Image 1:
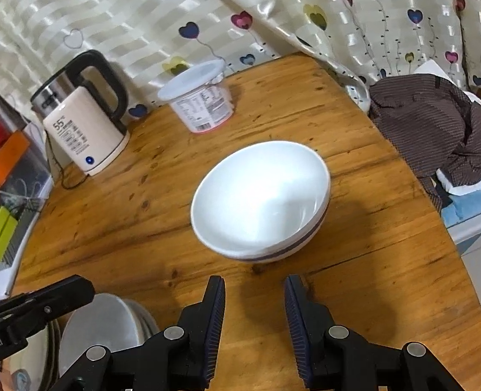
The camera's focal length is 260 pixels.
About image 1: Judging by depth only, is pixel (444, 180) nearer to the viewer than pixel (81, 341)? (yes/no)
No.

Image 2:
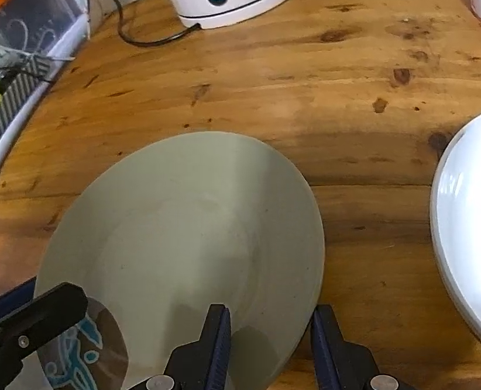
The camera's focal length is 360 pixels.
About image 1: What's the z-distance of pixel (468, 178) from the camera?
Roughly 42.9 centimeters.

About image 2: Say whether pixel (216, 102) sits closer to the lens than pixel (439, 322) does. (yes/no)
No.

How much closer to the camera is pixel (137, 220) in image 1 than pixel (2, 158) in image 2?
9.9 centimeters.

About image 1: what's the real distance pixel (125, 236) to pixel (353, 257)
Roughly 28.6 centimeters.

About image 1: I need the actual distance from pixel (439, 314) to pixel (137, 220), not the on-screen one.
Roughly 35.8 centimeters.

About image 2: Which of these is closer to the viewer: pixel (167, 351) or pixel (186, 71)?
Pixel (167, 351).

